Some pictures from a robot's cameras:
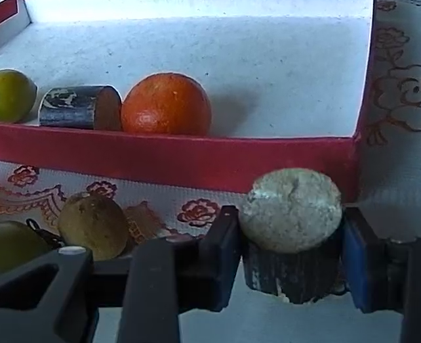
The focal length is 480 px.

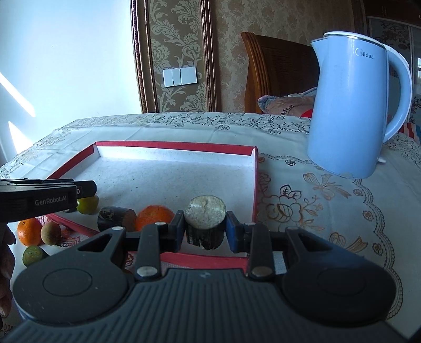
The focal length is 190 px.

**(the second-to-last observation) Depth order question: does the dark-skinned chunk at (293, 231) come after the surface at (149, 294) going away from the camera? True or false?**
True.

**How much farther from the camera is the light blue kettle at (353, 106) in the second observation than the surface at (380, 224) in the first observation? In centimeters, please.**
3.9 cm.

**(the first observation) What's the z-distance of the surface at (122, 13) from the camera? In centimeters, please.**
About 38.5 cm.

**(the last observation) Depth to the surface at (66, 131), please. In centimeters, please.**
About 59.7 cm.

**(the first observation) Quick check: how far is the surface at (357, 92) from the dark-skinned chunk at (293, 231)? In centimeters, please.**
About 14.9 cm.

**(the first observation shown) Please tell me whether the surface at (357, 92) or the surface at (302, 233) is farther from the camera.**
The surface at (357, 92).

